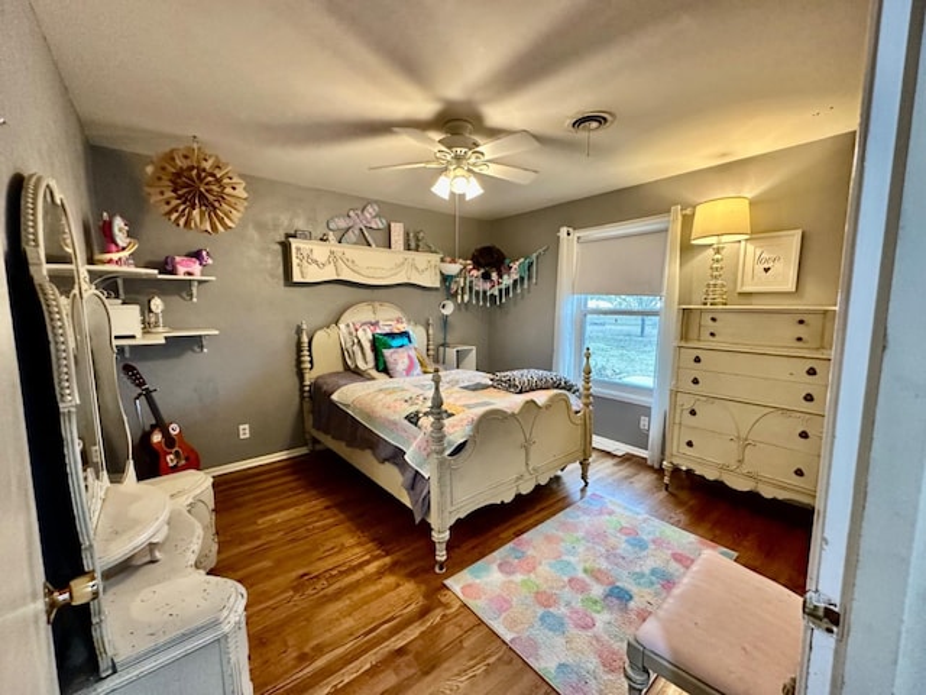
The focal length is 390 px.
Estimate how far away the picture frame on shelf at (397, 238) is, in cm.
391.0
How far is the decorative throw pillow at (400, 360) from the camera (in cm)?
344.7
